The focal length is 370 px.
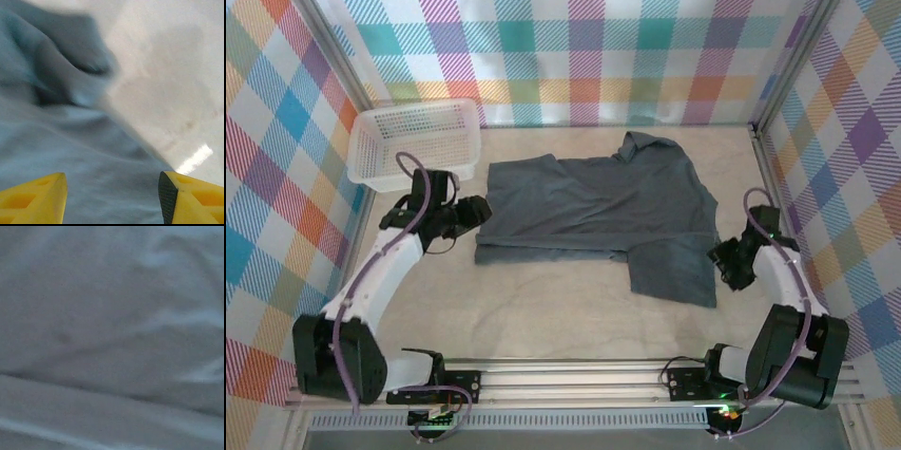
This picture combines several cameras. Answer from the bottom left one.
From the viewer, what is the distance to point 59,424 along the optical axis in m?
0.26

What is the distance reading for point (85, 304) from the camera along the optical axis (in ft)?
0.94

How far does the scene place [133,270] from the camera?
318 mm

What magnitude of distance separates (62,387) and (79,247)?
0.351 ft

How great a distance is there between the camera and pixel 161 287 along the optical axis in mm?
338

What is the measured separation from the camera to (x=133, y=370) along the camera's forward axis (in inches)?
12.23

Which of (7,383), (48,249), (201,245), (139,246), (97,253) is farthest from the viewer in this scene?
(201,245)

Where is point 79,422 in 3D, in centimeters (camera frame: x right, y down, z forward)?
(-2.4, 6.2, 27.4)

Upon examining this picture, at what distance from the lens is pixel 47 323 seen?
0.864 ft

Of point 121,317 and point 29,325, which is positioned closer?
point 29,325

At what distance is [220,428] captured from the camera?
361 millimetres

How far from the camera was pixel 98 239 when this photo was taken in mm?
297

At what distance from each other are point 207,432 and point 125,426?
0.09 metres

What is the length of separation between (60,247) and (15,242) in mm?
37

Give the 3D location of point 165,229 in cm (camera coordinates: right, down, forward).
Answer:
(4.7, -9.8, 34.5)

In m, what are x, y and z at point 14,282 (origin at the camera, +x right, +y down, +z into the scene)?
(-0.067, -0.039, 0.249)

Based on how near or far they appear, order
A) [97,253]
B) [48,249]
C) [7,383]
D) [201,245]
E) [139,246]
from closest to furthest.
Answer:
[7,383] < [48,249] < [97,253] < [139,246] < [201,245]

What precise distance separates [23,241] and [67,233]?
3.8cm

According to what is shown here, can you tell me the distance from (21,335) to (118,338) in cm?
8.6

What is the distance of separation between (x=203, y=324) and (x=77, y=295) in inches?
5.69

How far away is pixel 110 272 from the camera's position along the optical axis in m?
0.30

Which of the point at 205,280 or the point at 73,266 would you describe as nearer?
the point at 73,266
